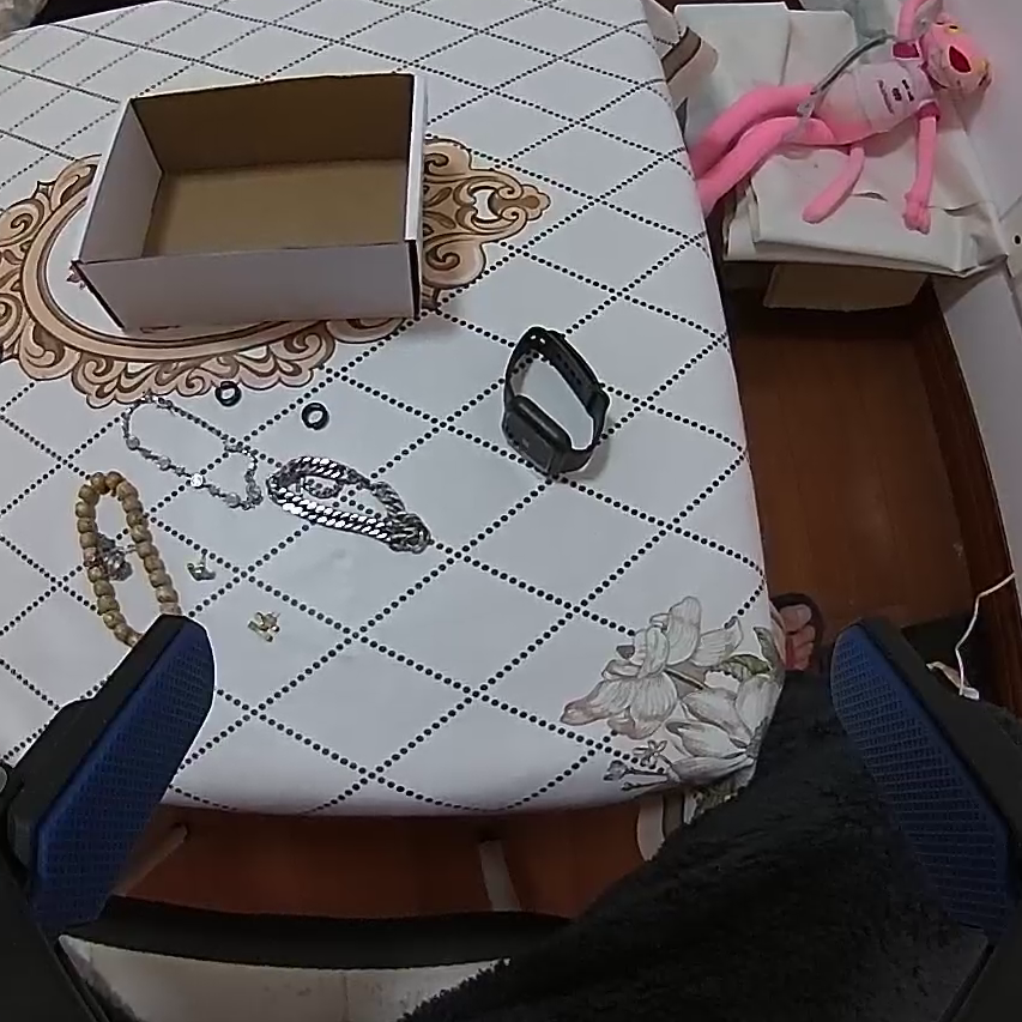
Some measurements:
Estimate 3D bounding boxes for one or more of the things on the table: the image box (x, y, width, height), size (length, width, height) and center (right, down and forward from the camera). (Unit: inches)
1. black smart watch: [503, 327, 107, 149], [3.0, 2.0, 1.3], [0.9, -2.2, 14.2] in
2. white cardboard box: [74, 72, 353, 261], [7.2, 5.3, 2.7], [-5.6, -6.5, 14.2] in

